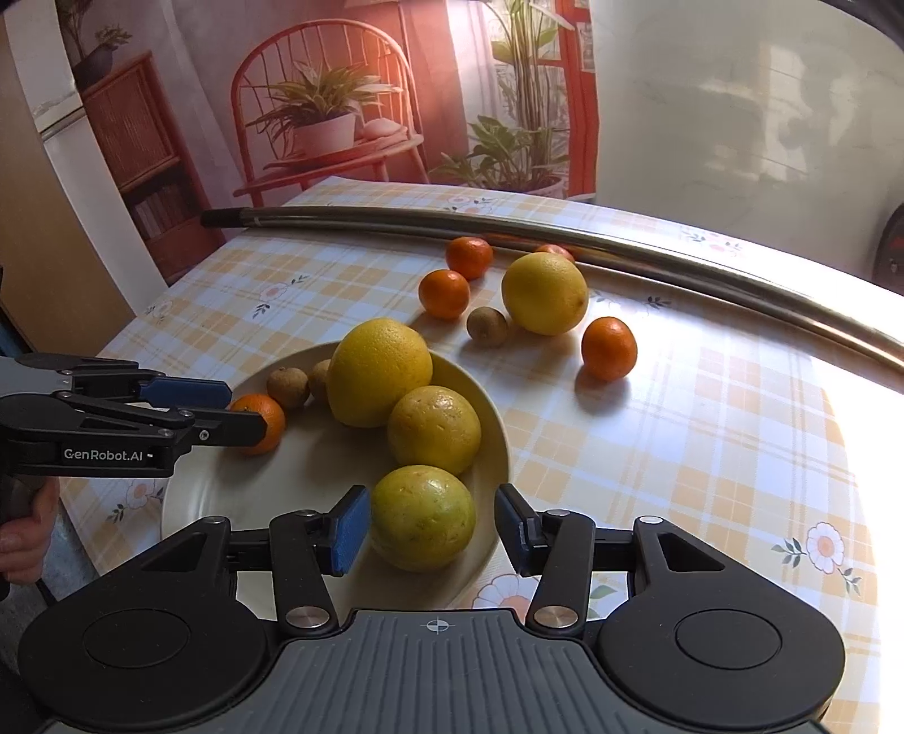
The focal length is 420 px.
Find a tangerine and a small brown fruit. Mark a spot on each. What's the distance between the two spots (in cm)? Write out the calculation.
Tangerine: at (444, 291), depth ≈ 29.2 cm
Small brown fruit: at (487, 327), depth ≈ 27.1 cm
Gap in the image plane ≈ 4.0 cm
Depth gap = 29.2 - 27.1 = 2.1 cm
Total distance = sqrt(gap in the image plane^2 + depth gap^2) = sqrt(4.0^2 + 2.1^2) = 4.5 cm
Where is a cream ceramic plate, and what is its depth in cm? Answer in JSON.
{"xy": [321, 457], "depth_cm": 23.9}
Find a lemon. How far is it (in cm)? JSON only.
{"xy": [544, 291], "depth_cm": 25.0}
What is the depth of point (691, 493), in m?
0.188
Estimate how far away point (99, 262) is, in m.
0.862
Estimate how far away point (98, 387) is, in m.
0.179
